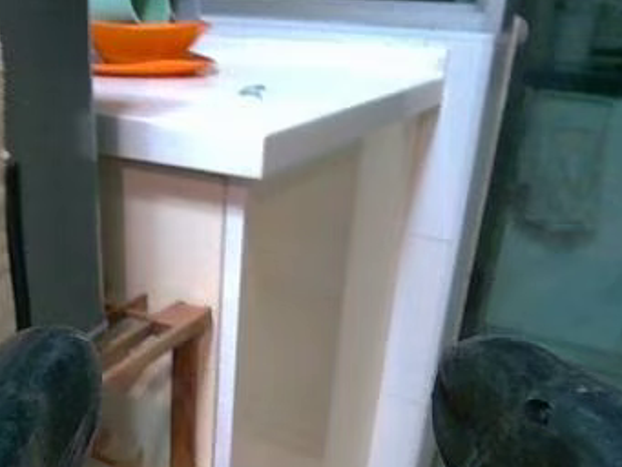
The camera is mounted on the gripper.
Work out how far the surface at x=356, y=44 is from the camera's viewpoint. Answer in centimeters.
103 centimeters
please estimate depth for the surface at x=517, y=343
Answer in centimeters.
9 centimeters
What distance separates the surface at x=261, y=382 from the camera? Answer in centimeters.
73 centimeters
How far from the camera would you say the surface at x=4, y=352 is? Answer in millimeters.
80 millimeters
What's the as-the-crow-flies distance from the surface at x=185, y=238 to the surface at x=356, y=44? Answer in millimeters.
494 millimeters
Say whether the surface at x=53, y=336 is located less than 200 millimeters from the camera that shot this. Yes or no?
yes
